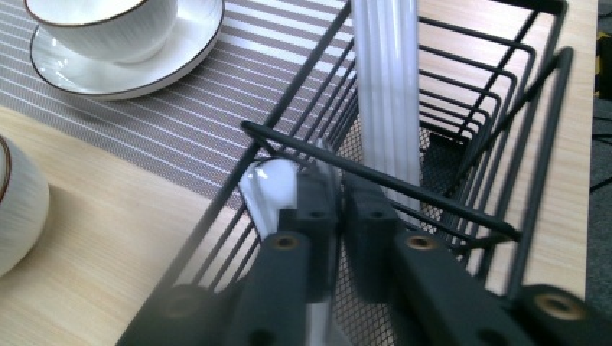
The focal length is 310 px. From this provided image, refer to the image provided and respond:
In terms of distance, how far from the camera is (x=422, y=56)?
298 millimetres

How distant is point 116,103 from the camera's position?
0.957ft

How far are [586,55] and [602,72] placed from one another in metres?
1.086

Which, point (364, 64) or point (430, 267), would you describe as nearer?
point (430, 267)

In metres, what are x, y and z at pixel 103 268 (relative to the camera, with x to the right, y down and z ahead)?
(-0.143, 0.069, 0.221)

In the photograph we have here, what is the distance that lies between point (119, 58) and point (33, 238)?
0.157 metres

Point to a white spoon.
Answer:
(267, 189)

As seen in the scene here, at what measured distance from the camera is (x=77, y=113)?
28.9 cm

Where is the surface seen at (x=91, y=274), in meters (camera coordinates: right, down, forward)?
(-0.151, 0.073, 0.219)

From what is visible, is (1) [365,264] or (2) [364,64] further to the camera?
(2) [364,64]

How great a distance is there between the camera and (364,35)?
13.7 cm

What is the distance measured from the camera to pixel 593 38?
29.7cm

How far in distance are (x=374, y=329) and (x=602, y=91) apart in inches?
52.70

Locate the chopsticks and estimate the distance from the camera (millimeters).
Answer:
[387,92], 144 millimeters

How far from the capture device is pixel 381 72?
0.141 metres

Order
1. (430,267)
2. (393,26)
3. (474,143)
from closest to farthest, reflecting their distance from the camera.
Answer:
(430,267) < (393,26) < (474,143)

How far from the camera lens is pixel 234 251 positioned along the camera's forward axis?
200mm

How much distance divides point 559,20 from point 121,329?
0.936 feet

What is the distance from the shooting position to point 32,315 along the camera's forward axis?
0.686ft
